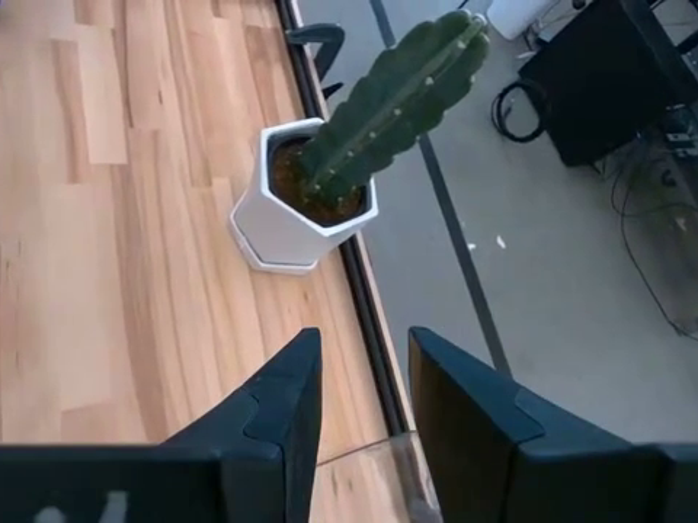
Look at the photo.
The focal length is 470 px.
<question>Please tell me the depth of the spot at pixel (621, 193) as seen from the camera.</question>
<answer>roughly 2751mm</answer>
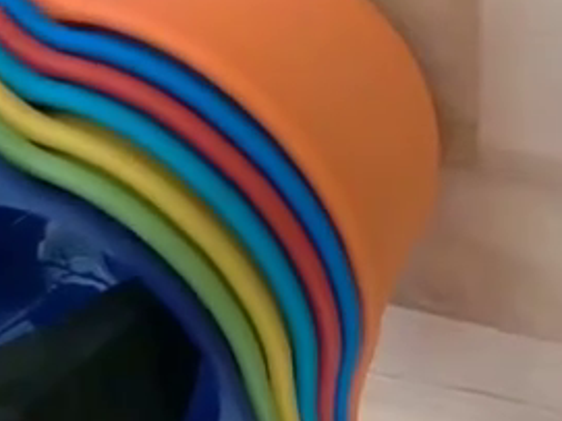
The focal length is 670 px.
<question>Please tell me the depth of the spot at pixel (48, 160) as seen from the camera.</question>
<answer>roughly 84mm</answer>
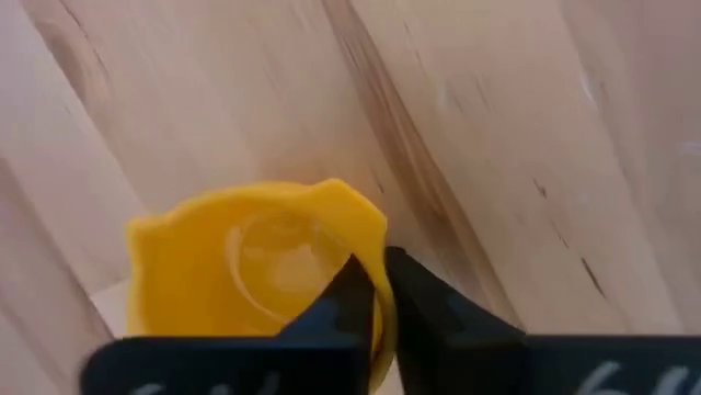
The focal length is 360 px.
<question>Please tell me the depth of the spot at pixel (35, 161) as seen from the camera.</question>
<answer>roughly 129mm</answer>
